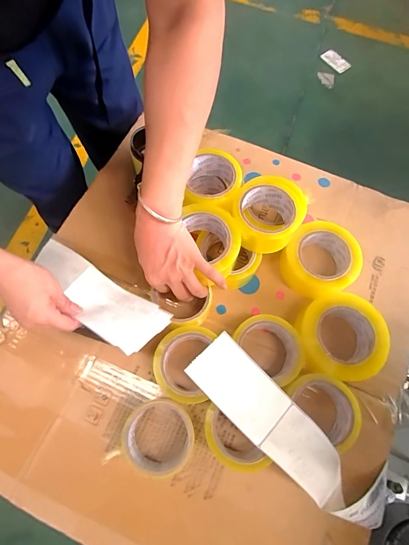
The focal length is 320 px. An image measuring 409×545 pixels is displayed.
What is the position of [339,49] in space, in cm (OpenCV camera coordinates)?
(60.4, -99.8, 143.9)

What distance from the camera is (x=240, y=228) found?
0.47 meters

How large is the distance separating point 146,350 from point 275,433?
0.22 metres

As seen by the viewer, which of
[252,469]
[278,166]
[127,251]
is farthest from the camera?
[278,166]

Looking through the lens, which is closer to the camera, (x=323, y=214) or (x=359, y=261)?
(x=359, y=261)

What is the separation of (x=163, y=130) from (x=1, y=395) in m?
0.45

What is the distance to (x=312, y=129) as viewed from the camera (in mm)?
1340

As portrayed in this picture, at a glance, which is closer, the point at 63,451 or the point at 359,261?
the point at 63,451

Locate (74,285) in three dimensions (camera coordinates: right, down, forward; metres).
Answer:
(-0.190, 0.019, 0.471)

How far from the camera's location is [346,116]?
53.61 inches

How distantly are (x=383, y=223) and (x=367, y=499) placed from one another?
436mm

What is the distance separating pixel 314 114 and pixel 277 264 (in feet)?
3.55

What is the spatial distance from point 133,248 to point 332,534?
509 mm

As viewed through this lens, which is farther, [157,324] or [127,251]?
[127,251]

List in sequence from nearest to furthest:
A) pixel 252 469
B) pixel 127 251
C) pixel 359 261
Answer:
1. pixel 252 469
2. pixel 359 261
3. pixel 127 251

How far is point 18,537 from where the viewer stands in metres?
0.88

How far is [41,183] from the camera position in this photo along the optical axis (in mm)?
579

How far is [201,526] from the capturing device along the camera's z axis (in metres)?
0.43

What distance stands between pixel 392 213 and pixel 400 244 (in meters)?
0.06

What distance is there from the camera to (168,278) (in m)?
0.42

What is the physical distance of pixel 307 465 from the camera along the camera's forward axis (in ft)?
1.26

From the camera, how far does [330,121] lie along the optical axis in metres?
1.36

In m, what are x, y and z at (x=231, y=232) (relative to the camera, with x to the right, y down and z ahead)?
(0.038, -0.058, 0.462)
